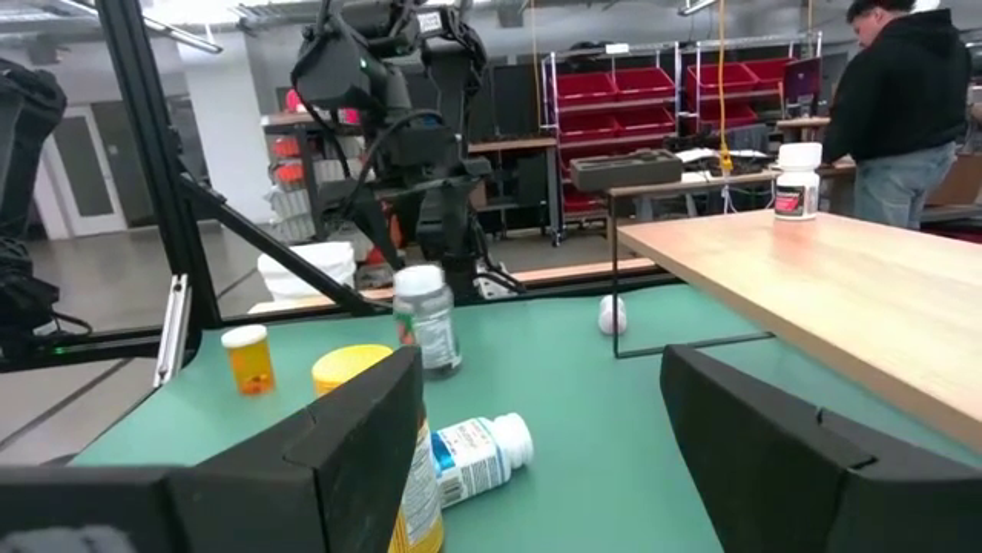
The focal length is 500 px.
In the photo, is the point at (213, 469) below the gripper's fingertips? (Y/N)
Y
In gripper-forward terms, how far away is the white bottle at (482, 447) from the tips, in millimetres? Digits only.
194
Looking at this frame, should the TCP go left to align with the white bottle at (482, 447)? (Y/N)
Y
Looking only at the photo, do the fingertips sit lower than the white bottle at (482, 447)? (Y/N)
N
